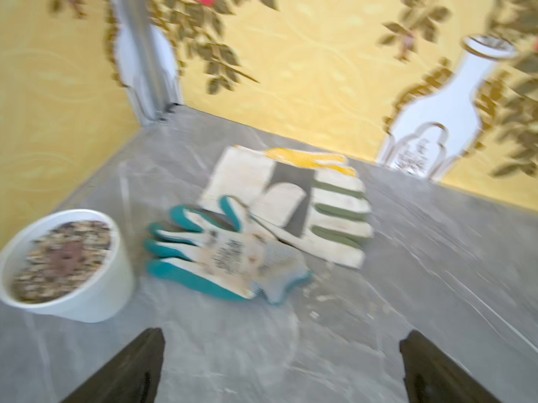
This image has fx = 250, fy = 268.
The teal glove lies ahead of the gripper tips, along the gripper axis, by 18.4 centimeters.
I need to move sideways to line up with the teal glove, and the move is 5.6 centimeters left.
